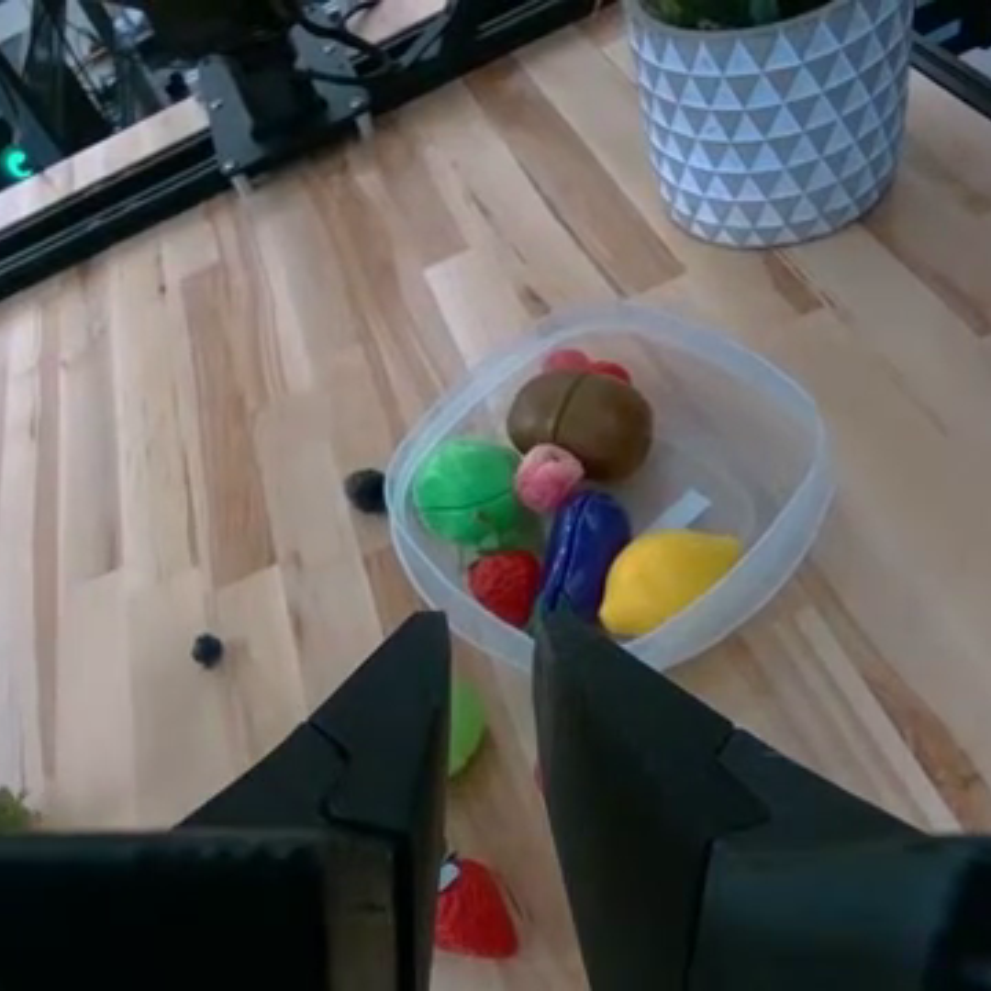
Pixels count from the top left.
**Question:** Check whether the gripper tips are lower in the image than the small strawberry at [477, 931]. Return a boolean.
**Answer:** False.

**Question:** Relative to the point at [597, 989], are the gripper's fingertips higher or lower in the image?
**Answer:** Higher.

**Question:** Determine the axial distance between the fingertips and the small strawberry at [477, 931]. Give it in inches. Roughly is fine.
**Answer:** 6 inches.

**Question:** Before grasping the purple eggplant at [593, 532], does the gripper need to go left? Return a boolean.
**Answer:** False

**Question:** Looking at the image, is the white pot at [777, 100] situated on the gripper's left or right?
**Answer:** Right.

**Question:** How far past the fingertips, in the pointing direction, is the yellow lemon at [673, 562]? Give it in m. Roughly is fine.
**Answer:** 0.21 metres.

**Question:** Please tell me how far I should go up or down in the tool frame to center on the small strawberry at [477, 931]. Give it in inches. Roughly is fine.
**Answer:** Down by 8 inches.

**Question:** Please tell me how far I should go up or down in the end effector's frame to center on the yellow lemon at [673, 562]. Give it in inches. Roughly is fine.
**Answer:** Down by 3 inches.

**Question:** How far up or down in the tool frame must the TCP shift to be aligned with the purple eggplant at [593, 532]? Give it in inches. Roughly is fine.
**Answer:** Down by 3 inches.

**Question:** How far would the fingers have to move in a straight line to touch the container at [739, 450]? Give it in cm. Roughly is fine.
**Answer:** 34 centimetres.

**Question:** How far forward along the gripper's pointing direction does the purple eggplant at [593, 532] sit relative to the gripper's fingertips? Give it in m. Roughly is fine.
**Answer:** 0.24 metres.

